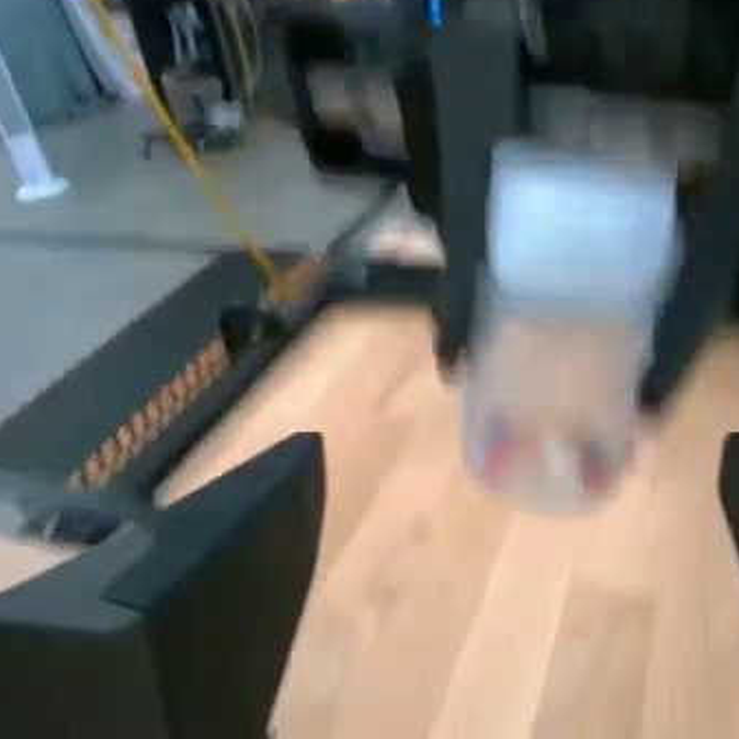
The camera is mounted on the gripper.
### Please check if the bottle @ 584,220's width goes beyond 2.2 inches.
No

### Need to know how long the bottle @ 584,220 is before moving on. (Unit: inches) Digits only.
2.5

